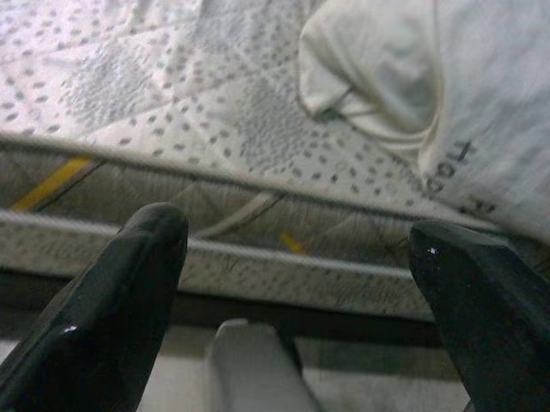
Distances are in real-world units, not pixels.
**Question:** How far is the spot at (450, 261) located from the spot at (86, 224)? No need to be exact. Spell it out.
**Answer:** twelve inches

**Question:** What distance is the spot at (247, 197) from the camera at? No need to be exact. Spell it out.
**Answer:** eleven inches

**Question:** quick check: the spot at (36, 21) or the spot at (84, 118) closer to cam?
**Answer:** the spot at (84, 118)

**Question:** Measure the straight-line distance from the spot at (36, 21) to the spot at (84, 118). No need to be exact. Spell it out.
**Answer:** five inches

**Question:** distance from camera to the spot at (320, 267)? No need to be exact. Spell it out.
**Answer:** thirteen inches

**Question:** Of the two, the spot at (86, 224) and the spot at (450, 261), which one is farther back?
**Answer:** the spot at (86, 224)

